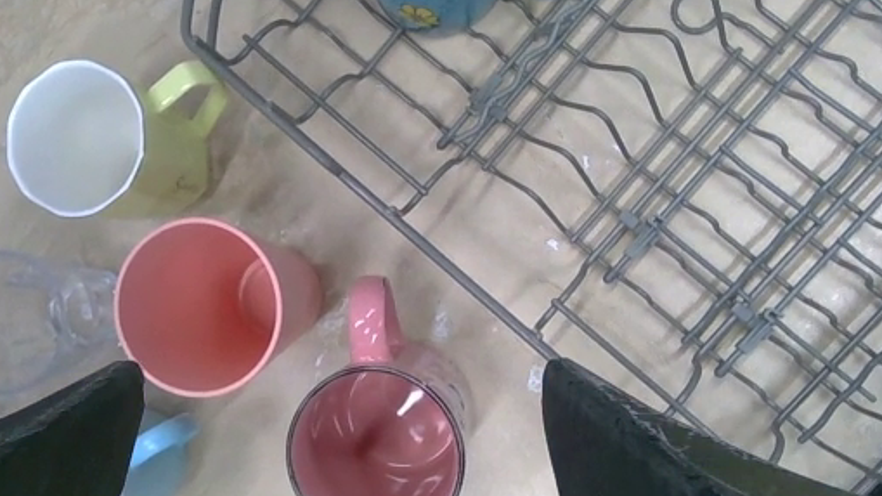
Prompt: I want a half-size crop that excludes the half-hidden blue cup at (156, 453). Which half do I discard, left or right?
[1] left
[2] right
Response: [1]

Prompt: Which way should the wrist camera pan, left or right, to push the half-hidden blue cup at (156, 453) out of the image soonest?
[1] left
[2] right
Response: [2]

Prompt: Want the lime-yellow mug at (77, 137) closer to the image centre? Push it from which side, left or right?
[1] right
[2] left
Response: [2]

